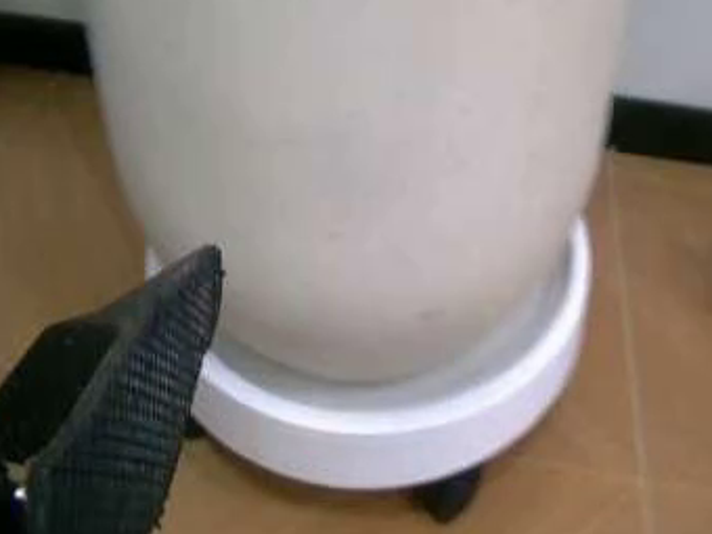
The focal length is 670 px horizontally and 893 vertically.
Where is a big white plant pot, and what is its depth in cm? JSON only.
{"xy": [352, 65], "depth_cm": 34.9}
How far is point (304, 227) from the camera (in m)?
0.40
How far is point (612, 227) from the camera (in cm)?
82.3
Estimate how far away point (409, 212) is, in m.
0.39
